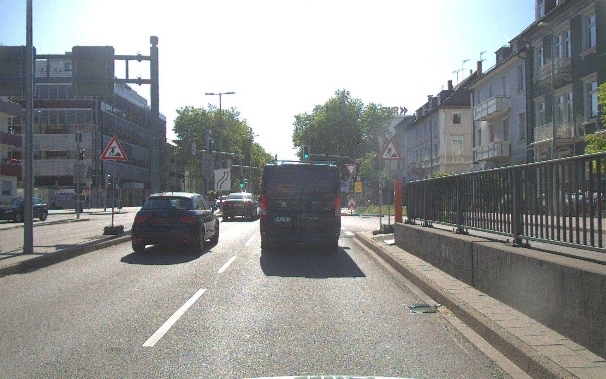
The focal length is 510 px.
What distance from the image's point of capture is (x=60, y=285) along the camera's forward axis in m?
8.10

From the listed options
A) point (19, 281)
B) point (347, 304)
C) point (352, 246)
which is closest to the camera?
point (347, 304)

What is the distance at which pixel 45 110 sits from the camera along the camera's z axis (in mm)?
68292

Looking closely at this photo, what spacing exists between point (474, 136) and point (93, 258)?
4366cm

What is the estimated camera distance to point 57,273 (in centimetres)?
918

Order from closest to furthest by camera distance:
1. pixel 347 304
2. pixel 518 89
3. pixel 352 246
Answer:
pixel 347 304 → pixel 352 246 → pixel 518 89

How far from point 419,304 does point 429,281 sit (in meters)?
1.04

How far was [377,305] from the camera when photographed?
697 cm

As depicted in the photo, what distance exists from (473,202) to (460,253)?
0.95 metres

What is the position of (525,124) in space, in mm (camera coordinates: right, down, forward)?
(16267, -4374, 38007)

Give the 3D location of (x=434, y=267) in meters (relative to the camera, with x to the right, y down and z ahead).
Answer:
(2.32, 1.41, 9.34)

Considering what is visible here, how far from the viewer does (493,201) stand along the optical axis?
759 cm

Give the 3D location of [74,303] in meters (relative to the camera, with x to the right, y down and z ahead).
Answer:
(-3.16, 1.50, 6.89)

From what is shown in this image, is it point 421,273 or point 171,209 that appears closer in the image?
point 421,273

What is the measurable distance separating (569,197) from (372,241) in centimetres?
882

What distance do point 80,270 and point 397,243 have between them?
7.48m

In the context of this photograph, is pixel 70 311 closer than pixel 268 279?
Yes

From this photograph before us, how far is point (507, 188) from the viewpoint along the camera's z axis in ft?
23.2

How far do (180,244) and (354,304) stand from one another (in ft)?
19.1

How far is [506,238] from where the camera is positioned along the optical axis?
7.60m

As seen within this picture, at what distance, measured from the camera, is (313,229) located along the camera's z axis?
12.3 metres

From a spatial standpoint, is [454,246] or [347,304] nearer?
[347,304]

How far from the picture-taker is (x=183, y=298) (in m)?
7.19
